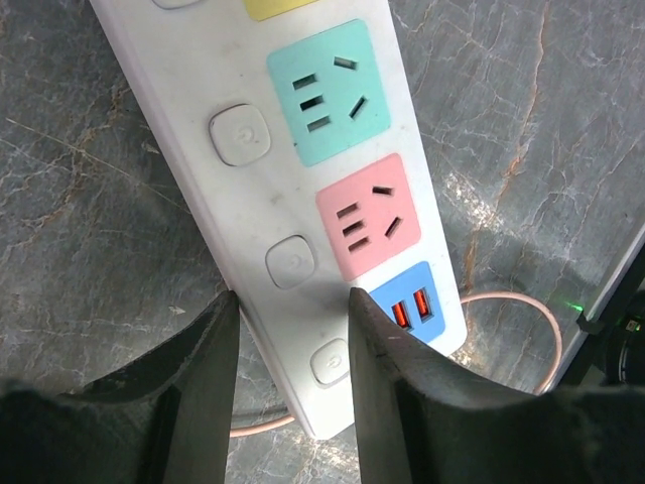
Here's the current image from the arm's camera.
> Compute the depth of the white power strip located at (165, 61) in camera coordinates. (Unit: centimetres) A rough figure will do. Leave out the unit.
10
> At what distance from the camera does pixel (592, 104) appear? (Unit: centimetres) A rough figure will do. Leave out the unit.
24
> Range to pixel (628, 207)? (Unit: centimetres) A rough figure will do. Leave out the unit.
28
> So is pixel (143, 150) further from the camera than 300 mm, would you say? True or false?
false
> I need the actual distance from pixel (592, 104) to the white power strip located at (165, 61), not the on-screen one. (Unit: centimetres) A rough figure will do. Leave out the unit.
23
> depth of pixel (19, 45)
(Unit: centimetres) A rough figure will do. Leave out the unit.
12
